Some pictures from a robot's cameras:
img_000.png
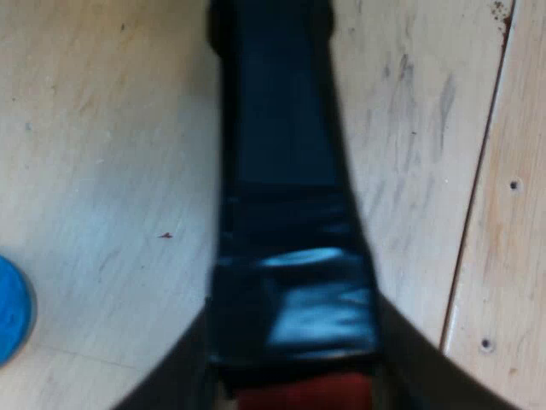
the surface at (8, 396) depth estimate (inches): 8.1
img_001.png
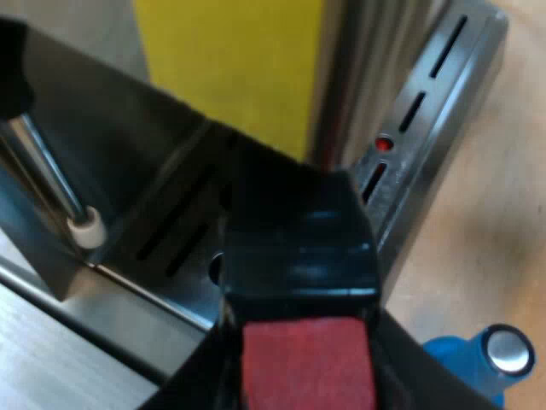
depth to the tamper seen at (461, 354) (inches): 9.7
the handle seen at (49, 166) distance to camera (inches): 7.0
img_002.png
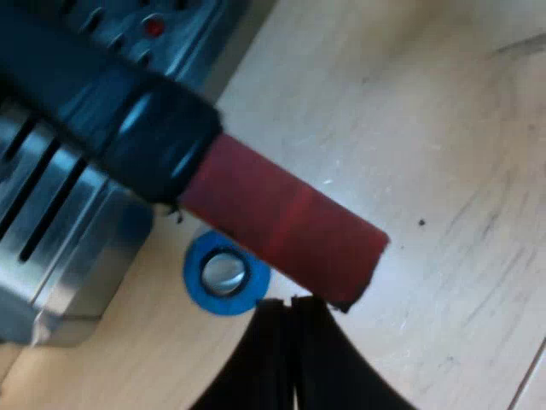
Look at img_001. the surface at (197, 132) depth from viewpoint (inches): 11.2
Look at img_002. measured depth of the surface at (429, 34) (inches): 13.0
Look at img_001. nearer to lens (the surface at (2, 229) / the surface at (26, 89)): surface at (26, 89)
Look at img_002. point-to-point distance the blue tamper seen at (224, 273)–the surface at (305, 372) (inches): 8.4
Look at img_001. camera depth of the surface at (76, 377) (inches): 8.7
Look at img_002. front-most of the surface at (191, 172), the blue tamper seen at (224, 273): surface at (191, 172)
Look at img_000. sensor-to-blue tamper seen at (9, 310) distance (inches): 7.9
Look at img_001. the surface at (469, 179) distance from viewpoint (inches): 14.0
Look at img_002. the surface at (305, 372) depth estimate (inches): 3.4
